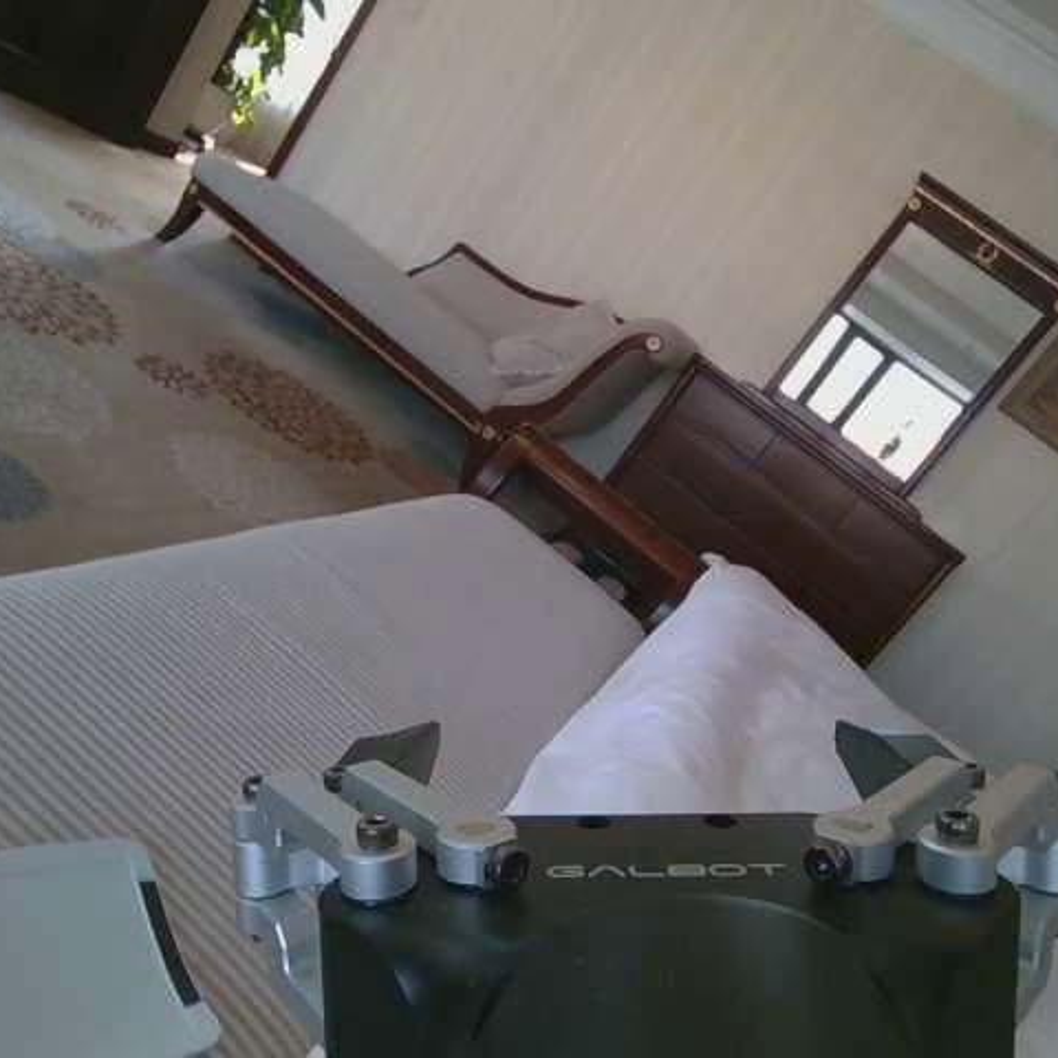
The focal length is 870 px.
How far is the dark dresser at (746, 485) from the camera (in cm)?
302.7
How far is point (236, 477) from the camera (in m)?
2.074
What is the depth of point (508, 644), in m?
1.159
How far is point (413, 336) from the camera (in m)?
3.058
